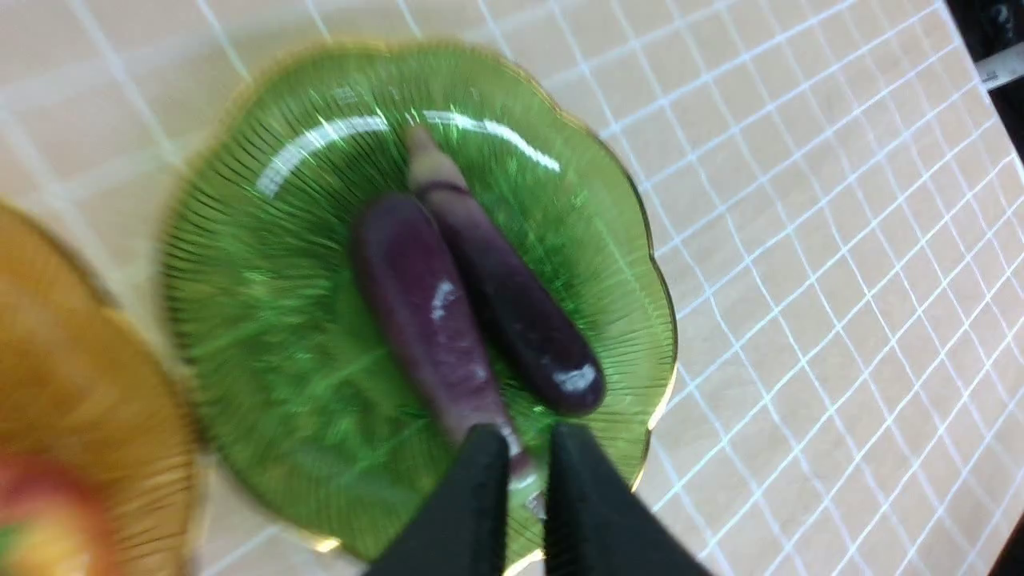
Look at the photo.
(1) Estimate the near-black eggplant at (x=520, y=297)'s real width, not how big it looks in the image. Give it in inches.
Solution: Looks like 1.1 in.
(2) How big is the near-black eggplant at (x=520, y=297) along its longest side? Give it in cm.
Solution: 15.2 cm or so.
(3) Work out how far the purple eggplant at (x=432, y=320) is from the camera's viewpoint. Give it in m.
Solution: About 0.307 m from the camera.
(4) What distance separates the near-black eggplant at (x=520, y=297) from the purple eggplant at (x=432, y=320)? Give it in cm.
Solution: 4.5 cm or so.
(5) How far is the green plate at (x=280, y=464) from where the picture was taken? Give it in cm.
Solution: Depth: 29.7 cm.
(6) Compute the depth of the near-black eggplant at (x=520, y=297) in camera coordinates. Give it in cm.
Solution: 32.9 cm or so.
